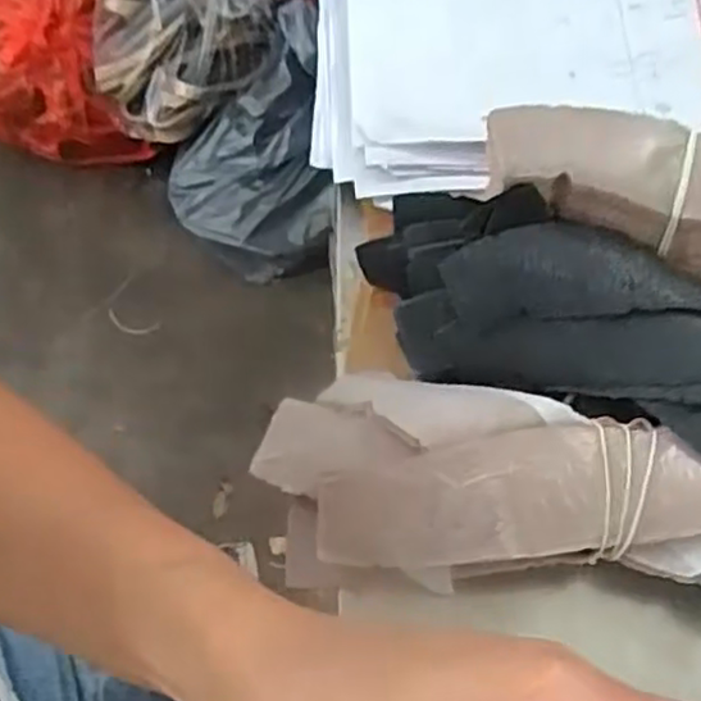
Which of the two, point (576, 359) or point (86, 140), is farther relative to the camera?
point (86, 140)

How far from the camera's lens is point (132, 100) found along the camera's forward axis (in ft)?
4.040

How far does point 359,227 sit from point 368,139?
0.038 m

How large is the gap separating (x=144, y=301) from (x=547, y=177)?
3.242 feet

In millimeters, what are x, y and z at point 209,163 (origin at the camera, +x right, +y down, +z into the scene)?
(-194, -253, 1221)

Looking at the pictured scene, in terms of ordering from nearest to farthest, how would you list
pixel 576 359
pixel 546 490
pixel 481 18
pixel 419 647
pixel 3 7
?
pixel 419 647 < pixel 546 490 < pixel 576 359 < pixel 481 18 < pixel 3 7

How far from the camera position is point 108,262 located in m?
1.291

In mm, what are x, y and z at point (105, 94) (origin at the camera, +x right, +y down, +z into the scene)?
(-340, -349, 1245)

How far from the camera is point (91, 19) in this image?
124.8 centimetres

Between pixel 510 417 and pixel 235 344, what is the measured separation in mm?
899

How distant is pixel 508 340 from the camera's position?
1.084 ft

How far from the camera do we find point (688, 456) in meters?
0.301

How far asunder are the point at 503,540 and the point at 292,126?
3.282 feet

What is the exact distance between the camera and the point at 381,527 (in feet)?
0.946

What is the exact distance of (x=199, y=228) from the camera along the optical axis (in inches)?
47.60

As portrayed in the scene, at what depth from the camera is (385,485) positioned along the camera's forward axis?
29.5cm

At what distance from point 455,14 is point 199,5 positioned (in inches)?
34.26

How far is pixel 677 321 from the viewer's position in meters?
0.311

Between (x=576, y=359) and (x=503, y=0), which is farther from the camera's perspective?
(x=503, y=0)

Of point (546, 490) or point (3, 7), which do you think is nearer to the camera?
point (546, 490)

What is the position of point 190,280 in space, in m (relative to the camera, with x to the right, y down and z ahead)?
(-0.234, -0.097, 1.264)

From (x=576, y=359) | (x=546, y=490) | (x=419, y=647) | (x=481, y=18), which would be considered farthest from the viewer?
(x=481, y=18)

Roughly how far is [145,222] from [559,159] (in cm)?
106.7
